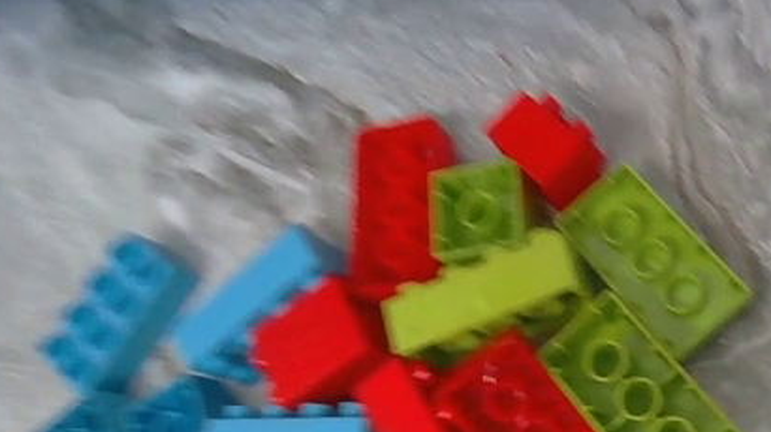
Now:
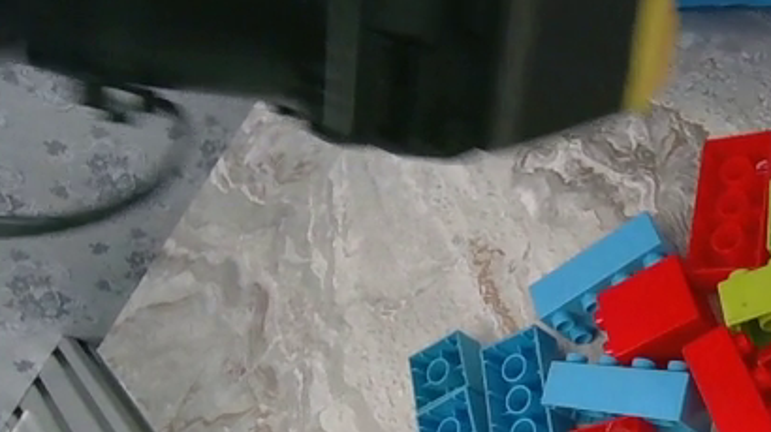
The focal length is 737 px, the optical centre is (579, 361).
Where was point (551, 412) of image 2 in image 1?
out of view
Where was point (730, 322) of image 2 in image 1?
[406, 349]
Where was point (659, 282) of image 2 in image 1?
[319, 309]
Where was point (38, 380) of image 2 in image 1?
out of view
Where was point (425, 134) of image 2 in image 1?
moved
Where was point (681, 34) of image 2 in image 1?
out of view
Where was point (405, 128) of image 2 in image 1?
moved
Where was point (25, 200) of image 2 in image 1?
out of view
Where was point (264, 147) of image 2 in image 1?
out of view
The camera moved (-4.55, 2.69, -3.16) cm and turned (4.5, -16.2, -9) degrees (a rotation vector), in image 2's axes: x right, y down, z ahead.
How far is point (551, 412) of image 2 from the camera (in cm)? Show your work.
Match in image 1: out of view, so can't triangulate
Depth ≈ 31.2 cm
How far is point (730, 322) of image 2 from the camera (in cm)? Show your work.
Match in image 1: (406, 349)
Lens distortion: small
With the camera's turn undone = (406, 349) rotated by (-4.5, 16.2, 9) degrees = (616, 397)
Shift in x = 616 − 730 = -114 px
Pixels from centre = 616 − 579 = 37 px
Depth = (focal length × move right − pixels from centre × move ahead) / shift = (737 × (-4.55) − 37 × (-3.16)) / (-114) = (-3353.35 − (-116.92)) / (-114) = -3236.43 / (-114) = 28.4 cm
